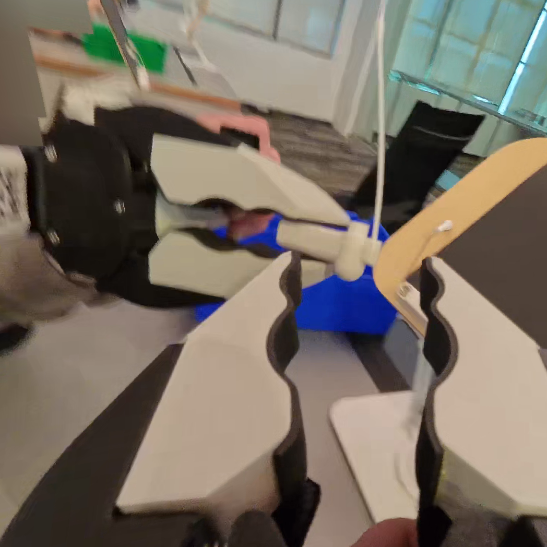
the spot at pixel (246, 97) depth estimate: 205.9 in
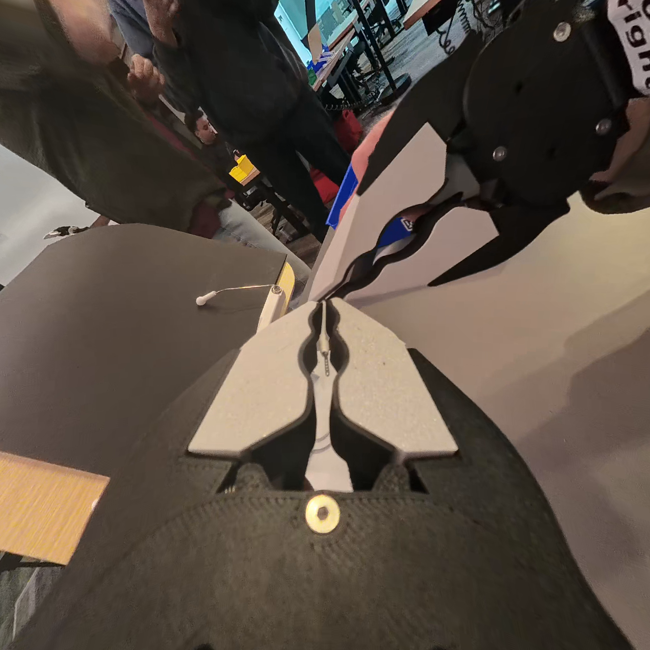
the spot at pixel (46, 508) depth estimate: 8.4 in
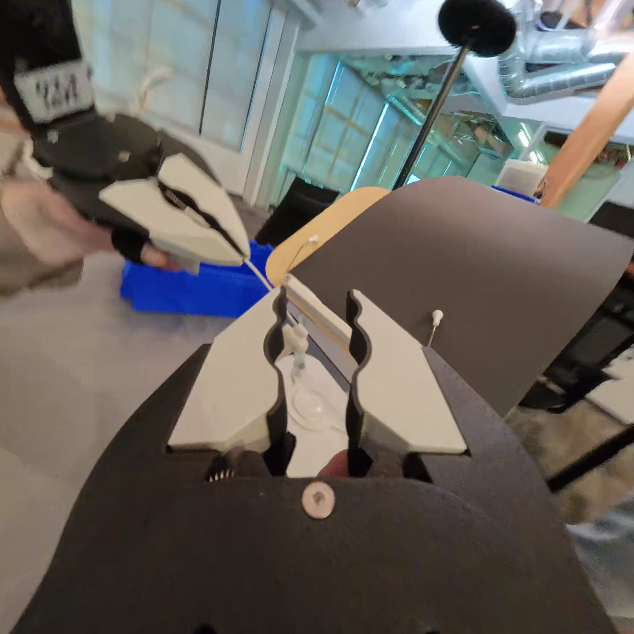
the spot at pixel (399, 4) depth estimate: 111.7 in
